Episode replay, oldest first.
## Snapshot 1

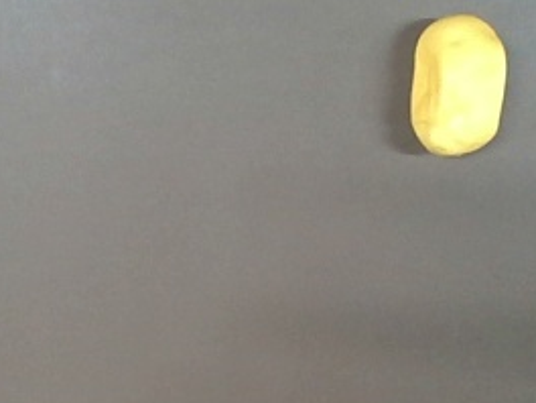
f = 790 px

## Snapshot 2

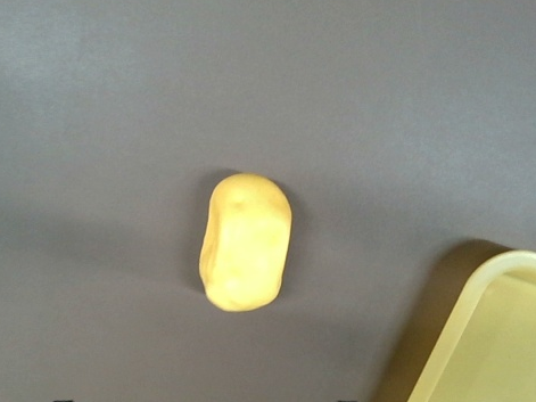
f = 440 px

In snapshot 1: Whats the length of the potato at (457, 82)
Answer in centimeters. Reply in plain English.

It's about 9.4 centimetres long.

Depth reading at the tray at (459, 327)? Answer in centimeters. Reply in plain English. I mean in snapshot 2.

Depth: 32.7 centimetres.

